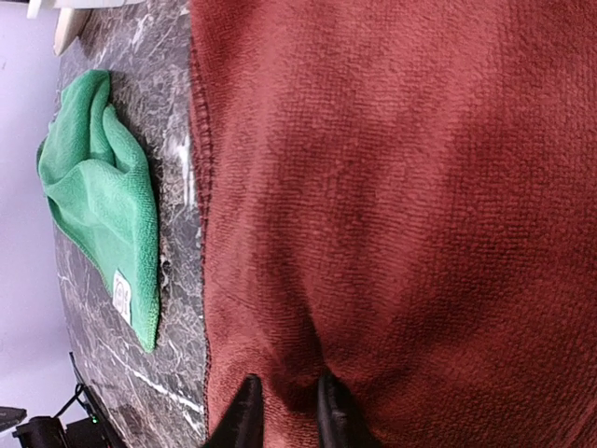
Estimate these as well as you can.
distance between the point at (353, 257) and the point at (199, 288) (inches): 4
d(the point at (140, 13), the point at (366, 95)) (inches): 8
distance camera to the point at (199, 288) (inches): 6
the point at (366, 95) distance from lens (inches): 3
the point at (353, 257) compared to the point at (482, 217), nearer: point at (482, 217)
